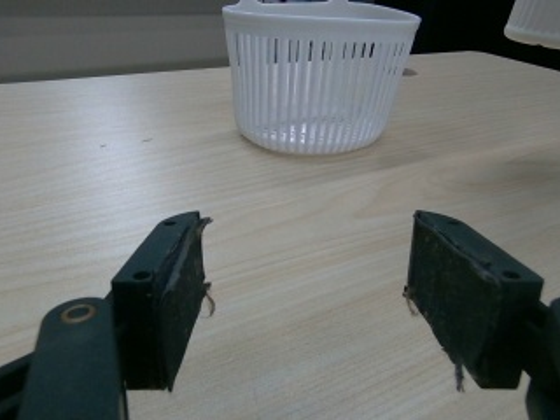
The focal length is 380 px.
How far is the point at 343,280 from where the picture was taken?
179 millimetres

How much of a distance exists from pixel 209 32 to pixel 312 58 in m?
1.413

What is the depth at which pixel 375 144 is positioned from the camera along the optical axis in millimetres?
321

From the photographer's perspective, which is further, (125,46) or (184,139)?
(125,46)

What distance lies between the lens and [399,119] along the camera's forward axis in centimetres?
37.7

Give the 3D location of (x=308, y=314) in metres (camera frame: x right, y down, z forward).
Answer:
(0.012, 0.044, 0.160)

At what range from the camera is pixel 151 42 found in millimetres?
1418

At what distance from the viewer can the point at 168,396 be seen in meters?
0.126

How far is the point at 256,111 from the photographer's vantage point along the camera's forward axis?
28.5 cm

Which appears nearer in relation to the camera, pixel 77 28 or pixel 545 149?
pixel 545 149

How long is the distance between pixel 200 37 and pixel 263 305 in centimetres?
153.9

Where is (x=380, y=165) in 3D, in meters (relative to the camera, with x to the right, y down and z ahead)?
(0.075, -0.033, 0.286)

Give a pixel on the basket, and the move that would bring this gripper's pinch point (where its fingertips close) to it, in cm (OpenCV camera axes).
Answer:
[321,79], offset (2.0, -9.7, 14.8)

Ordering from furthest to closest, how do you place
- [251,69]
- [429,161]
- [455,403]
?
[429,161] > [251,69] > [455,403]

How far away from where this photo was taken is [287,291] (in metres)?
0.171

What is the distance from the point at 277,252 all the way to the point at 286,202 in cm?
5.0

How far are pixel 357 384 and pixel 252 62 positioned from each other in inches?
8.49

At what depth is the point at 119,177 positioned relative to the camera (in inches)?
9.84
